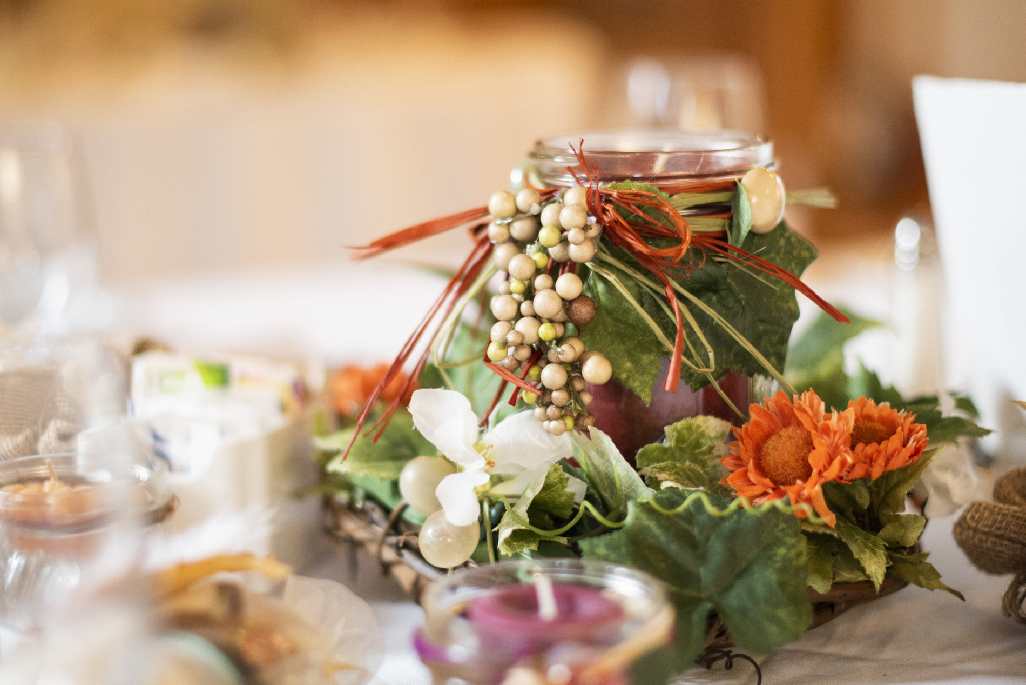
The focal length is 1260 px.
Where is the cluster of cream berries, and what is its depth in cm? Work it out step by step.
Position in the image: (545, 302)
Opposite edges: (533, 191), (561, 433)
Apparent size = √((561 - 533)² + (433 - 191)²) = 244 px
Physical size ≈ 9.0 cm
Depth = focal length · physical size / apparent size = 1260 · 9.0 / 244 = 46.5 cm
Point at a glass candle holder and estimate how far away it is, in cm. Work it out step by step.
Position in the image: (665, 174)
Opposite edges: (649, 132), (662, 437)
Apparent size = √((662 - 649)² + (437 - 132)²) = 305 px
Physical size ≈ 12.1 cm
Depth = focal length · physical size / apparent size = 1260 · 12.1 / 305 = 50.0 cm
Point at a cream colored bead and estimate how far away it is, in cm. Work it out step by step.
Position in the image: (764, 198)
Opposite edges: (760, 166), (769, 231)
Apparent size = √((769 - 760)² + (231 - 166)²) = 66 px
Physical size ≈ 2.5 cm
Depth = focal length · physical size / apparent size = 1260 · 2.5 / 66 = 47.7 cm
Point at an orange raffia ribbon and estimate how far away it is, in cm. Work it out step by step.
Position in the image: (675, 253)
Opposite edges: (566, 168), (848, 323)
Apparent size = √((848 - 566)² + (323 - 168)²) = 322 px
Physical size ≈ 12.0 cm
Depth = focal length · physical size / apparent size = 1260 · 12.0 / 322 = 47.0 cm
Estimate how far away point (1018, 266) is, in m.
0.54
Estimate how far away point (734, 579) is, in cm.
43.7
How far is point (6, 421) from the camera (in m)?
0.53
